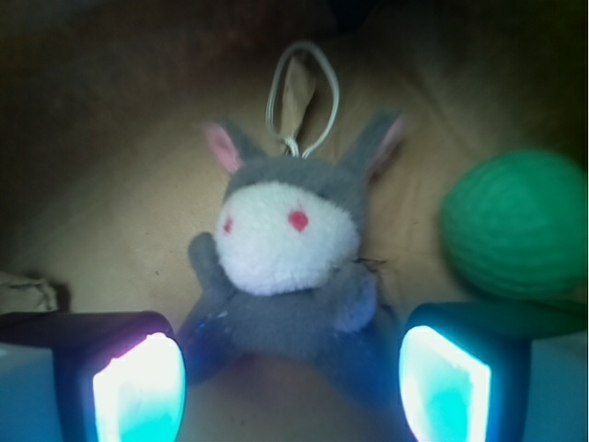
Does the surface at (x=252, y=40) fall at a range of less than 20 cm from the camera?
yes

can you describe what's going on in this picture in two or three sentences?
a gray plush animal with a fluffy white muzzle and pink inner ears is lying on a brownish surface, with a white loop of cord at the top of its head. a green ball sits off to the right. two gripper fingers with glowing bluish tips come in from the bottom corners.

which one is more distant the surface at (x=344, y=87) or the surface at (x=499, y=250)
surface at (x=344, y=87)

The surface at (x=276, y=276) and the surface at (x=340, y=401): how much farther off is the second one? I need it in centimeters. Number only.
2.3

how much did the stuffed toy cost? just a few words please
can't tell from the photo

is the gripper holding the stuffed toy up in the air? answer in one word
no

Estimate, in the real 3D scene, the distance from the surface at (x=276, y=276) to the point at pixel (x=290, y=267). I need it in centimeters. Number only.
0.4

